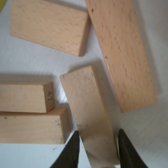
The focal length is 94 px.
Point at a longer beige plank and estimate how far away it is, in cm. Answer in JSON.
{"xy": [121, 55], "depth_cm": 7.5}
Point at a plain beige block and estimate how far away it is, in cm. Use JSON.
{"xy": [87, 101], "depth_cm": 8.2}
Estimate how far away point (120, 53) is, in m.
0.07
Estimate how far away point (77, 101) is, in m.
0.08
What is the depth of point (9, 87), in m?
0.08
